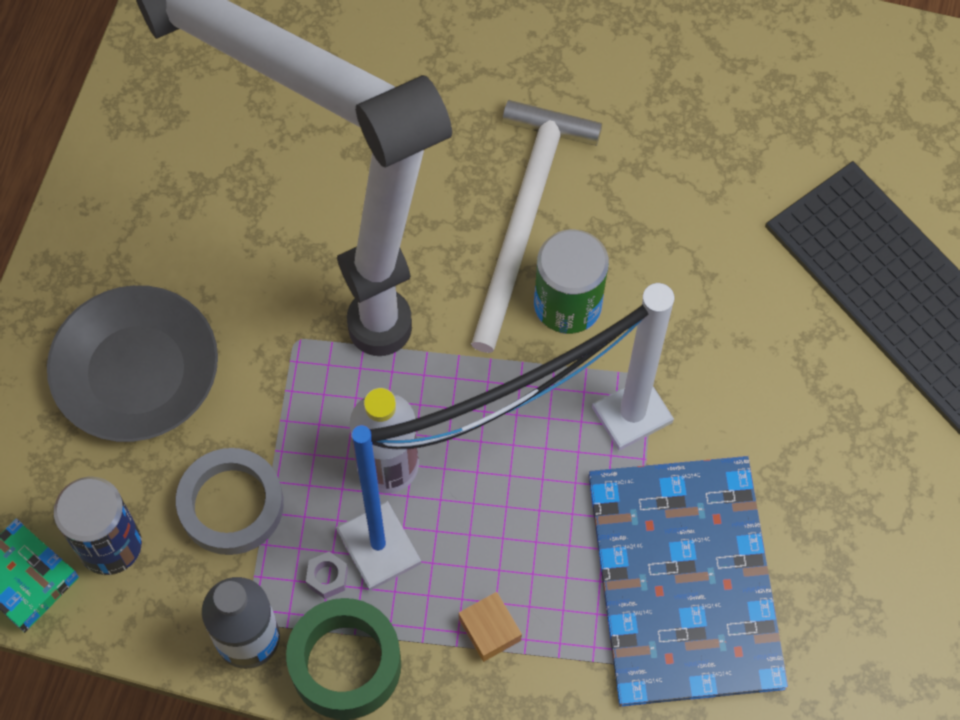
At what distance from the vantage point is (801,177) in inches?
79.56

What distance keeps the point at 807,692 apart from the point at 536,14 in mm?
843

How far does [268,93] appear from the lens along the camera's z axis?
206.1cm

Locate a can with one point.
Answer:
[98, 525]

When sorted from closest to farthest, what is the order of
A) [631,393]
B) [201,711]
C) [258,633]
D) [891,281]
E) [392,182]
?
[392,182] → [258,633] → [631,393] → [891,281] → [201,711]

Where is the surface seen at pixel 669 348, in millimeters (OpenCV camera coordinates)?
(204, -12, 1936)

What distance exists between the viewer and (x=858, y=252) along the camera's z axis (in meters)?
1.965

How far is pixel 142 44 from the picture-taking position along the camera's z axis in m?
2.086

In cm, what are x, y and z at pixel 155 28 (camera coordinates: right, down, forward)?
(-28.3, -29.0, 156.8)

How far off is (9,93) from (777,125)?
1548 millimetres

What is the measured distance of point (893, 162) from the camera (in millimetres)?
2029

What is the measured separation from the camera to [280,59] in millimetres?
1451

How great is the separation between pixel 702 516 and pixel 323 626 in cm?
40.2

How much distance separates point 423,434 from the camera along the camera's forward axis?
1.892 m

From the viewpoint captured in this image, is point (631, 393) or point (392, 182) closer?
point (392, 182)

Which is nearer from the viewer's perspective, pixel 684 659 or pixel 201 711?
pixel 684 659

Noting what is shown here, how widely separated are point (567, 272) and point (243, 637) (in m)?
0.496

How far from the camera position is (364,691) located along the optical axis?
1.735 m
